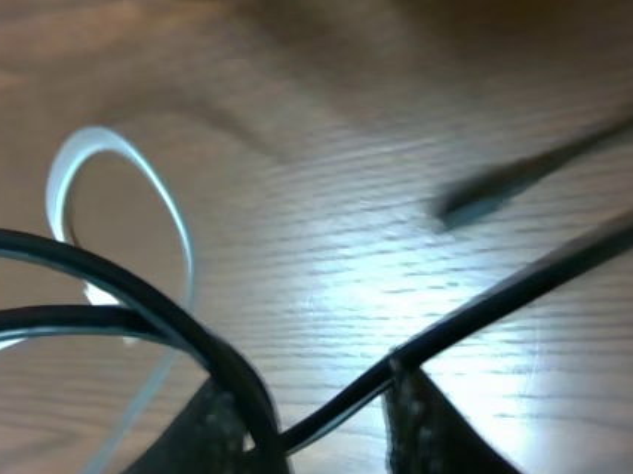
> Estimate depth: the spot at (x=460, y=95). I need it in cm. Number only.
14.8
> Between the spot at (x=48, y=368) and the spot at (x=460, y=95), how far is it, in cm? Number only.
23.9
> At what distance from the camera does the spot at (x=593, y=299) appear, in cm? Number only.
16.0
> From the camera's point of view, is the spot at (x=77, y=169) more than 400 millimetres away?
No.
